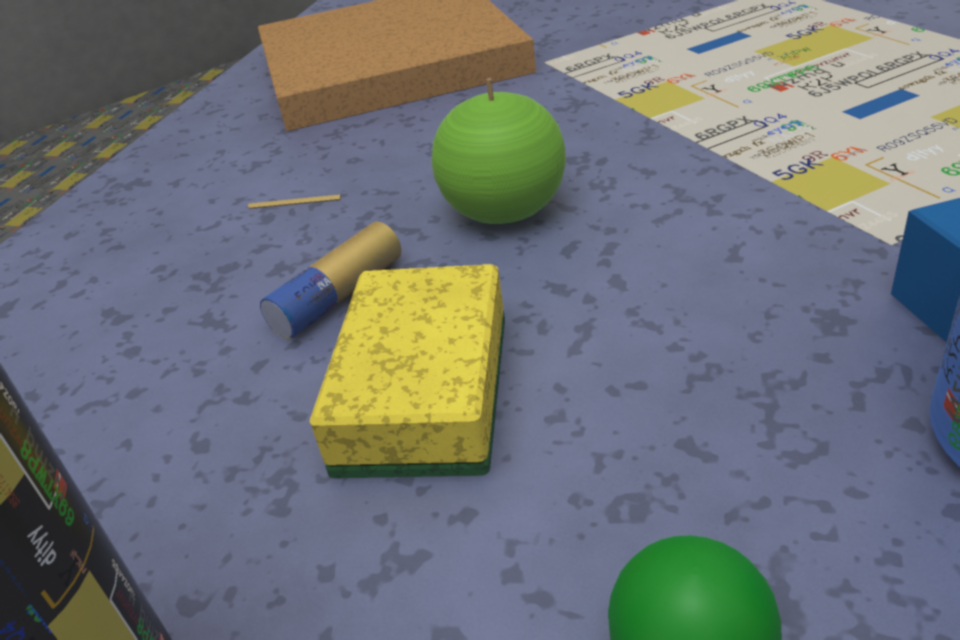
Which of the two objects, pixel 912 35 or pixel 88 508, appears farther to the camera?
pixel 912 35

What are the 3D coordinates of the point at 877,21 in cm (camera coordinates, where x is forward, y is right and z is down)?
(56.9, 27.0, -20.3)

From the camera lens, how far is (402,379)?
29.1 centimetres

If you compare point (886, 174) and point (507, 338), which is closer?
point (507, 338)

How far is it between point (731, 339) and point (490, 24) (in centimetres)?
35.0

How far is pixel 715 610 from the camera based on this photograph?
0.195 meters

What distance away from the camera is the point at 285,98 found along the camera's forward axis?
0.533 m

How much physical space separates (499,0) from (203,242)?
387 mm

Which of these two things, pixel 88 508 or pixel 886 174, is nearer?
pixel 88 508

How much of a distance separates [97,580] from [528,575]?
0.124 meters

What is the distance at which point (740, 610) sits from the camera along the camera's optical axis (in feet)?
0.642

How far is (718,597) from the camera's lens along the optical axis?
0.644ft

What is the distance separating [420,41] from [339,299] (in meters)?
0.276

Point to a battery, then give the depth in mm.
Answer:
[329, 280], 369 mm

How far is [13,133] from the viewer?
275.9 cm

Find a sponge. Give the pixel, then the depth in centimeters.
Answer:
(414,375), 29.2 centimeters

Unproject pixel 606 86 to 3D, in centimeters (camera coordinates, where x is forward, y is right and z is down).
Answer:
(54.0, 8.1, -15.0)

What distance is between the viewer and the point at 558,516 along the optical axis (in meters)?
0.272

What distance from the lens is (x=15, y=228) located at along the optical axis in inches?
88.27
